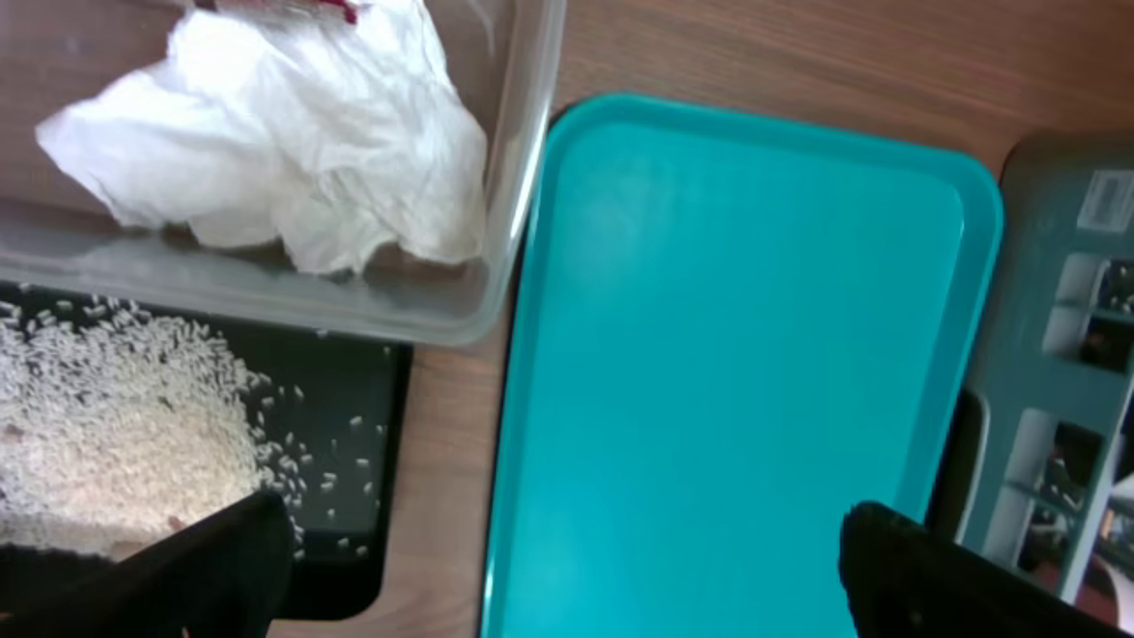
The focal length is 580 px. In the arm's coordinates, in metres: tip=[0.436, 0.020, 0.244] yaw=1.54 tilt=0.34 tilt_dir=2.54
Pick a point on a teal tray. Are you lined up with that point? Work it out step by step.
Teal tray: pixel (762, 250)
Spot straight below the gripper: (487, 306)
Error right in the image ≈ 0.168 m
Error up in the image ≈ 0.033 m
Image right, in the arm's axes = (cos(yaw), sin(yaw)) = (cos(1.54), sin(1.54)) = (0.031, 1.000)
Image up, in the arm's axes = (-sin(yaw), cos(yaw)) = (-1.000, 0.031)
Move = error right · image right + error up · image up = 0.168 · (0.031, 1.000) + 0.033 · (-1.000, 0.031) = (-0.028, 0.169) m
Target = tip + move = (0.436, 0.020) + (-0.028, 0.169) = (0.408, 0.189) m
Distance to move = √((-0.028)² + 0.169²) = 0.171 m
Lined up (within 0.02 m)? 0.171 ≥ 0.02, so no
